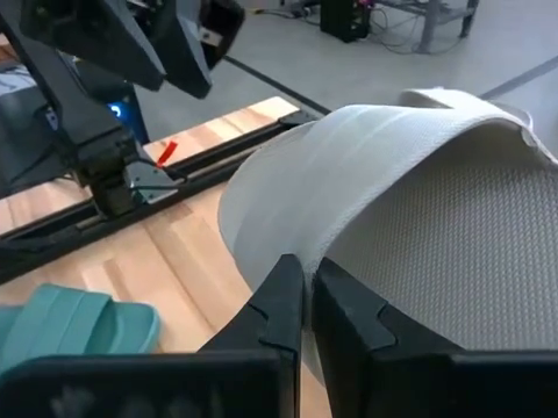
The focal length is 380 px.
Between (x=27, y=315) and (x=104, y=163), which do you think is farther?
(x=104, y=163)

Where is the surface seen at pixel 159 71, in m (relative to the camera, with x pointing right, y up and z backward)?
(-0.061, 0.070, -0.191)

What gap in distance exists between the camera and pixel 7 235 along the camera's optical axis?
0.521m

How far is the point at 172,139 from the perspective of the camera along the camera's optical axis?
0.710 meters

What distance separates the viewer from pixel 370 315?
0.070m

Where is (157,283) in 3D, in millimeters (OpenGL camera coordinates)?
(-154, -95, -478)

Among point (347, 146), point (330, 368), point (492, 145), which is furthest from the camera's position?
point (492, 145)

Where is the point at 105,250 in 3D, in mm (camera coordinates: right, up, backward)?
(-241, -57, -523)

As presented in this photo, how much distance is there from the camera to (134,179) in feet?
1.818

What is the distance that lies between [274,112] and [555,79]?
286.4 centimetres

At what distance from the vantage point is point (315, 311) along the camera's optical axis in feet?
0.307

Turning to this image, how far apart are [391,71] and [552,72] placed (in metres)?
1.176

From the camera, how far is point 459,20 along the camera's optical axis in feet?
11.317

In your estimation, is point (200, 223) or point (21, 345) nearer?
point (21, 345)

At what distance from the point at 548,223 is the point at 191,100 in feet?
9.022

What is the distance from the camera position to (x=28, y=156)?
6.738ft

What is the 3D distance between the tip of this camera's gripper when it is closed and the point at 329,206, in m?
0.019

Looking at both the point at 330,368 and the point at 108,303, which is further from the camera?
the point at 108,303

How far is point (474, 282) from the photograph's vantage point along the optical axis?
0.480 ft

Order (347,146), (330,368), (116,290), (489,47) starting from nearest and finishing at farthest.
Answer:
(330,368)
(347,146)
(116,290)
(489,47)

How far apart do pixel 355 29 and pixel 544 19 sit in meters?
1.905

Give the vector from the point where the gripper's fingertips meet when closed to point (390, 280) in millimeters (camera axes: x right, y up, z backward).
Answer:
(35, -12, -45)

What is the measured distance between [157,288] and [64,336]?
122 millimetres

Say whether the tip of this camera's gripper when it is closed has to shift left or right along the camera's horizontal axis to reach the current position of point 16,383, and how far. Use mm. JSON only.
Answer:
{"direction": "left", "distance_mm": 34}

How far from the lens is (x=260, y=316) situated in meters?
0.068

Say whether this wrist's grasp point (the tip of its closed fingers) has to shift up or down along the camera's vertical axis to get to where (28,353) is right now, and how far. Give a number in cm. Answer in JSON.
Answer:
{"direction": "down", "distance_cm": 11.9}
